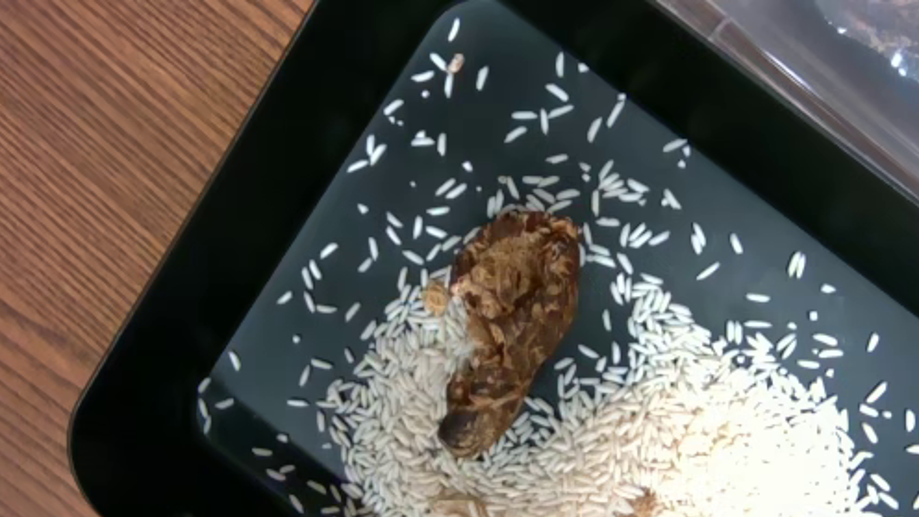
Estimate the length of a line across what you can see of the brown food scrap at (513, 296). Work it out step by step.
Real span ≈ 5.8 cm
Edges: (502, 432), (520, 212)
Apparent span = √((520 - 502)² + (432 - 212)²) = 221 px
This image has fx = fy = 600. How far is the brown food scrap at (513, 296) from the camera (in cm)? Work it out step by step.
Distance = focal length · real span / apparent span = 600 · 5.8 / 221 = 15.7 cm
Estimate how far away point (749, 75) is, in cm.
12.3
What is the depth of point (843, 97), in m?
0.143
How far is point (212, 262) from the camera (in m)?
0.159
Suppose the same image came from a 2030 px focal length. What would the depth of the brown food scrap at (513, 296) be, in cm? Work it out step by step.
Distance = focal length · real span / apparent span = 2030 · 5.8 / 221 = 53.3 cm
